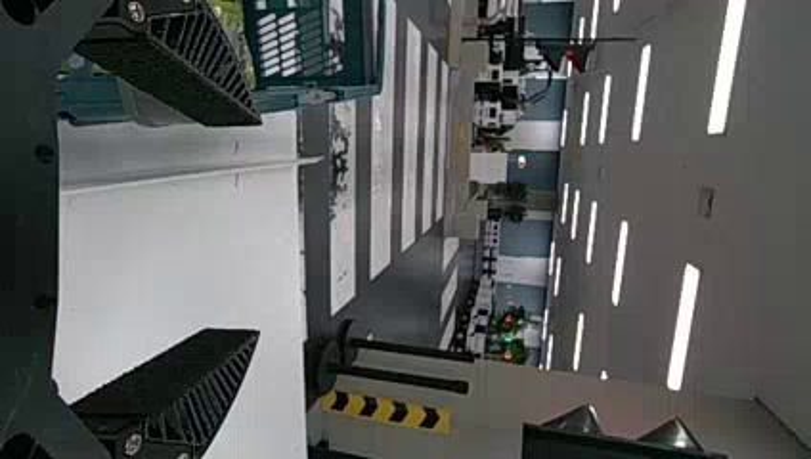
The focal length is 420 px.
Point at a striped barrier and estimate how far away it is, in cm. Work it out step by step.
Position in the image: (381, 410)
Opposite edges: (324, 399), (448, 423)
Span in pixels = sqrt((448 - 324)^2 + (423 - 399)^2) = 126 px
Actual span: about 77.9 cm
Distance from the camera = focal length * actual span / span in pixels = 420 * 77.9 / 126 = 259.7 cm
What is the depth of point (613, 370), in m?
5.868
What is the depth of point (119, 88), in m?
0.223
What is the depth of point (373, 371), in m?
2.472
